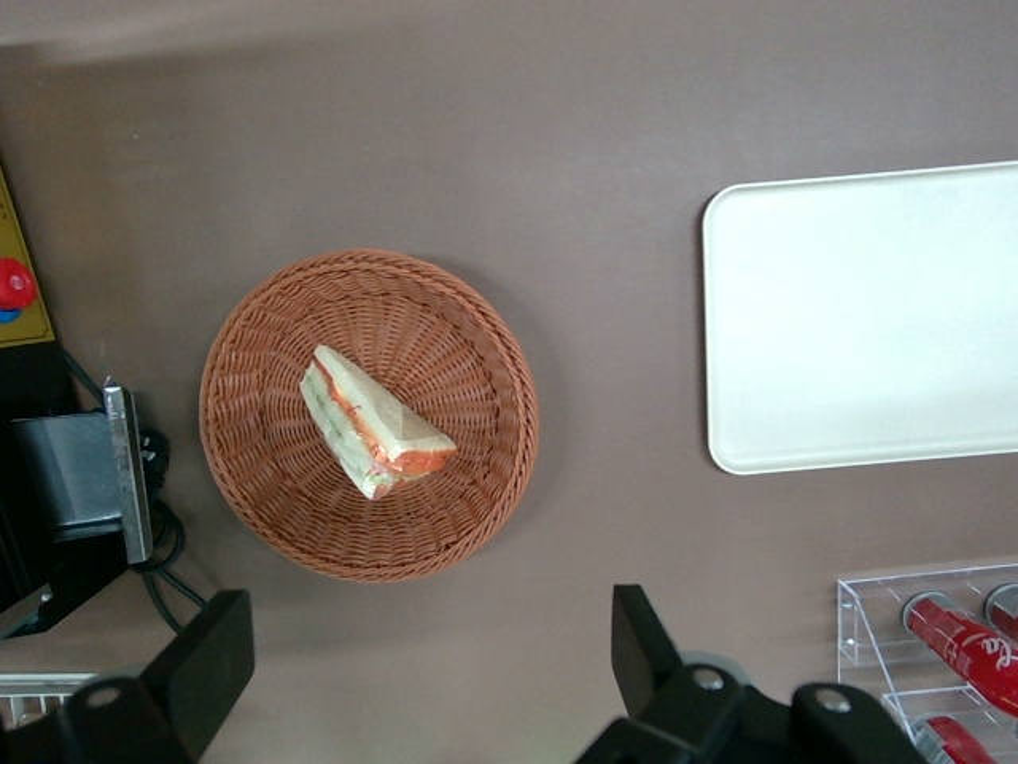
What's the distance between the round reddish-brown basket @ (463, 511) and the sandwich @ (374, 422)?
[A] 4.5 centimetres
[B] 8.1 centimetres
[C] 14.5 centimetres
[C]
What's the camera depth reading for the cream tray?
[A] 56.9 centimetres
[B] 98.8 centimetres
[A]
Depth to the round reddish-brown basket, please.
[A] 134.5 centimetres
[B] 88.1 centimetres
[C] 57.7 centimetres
[C]
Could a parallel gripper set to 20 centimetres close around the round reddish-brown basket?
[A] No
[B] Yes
[A]
